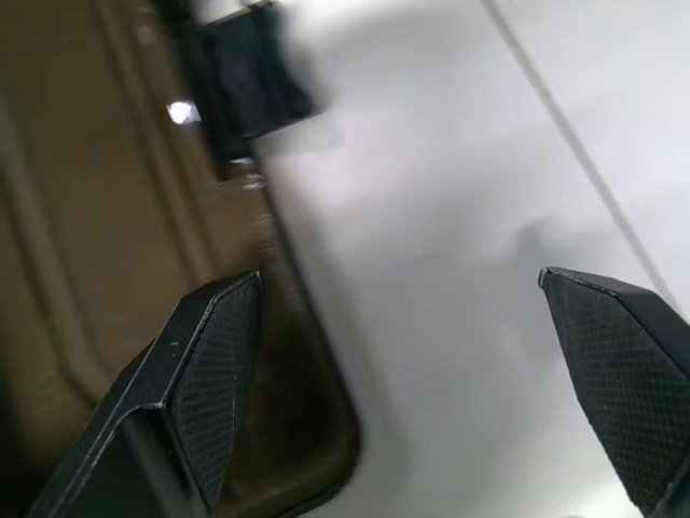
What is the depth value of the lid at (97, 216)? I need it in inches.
4.3 in
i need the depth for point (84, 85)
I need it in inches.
4.5 in
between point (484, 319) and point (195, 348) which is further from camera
point (484, 319)
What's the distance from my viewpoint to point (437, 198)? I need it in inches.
5.2 in
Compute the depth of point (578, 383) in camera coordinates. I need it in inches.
3.5 in
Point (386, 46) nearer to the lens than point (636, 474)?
no
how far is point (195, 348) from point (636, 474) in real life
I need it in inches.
2.9 in
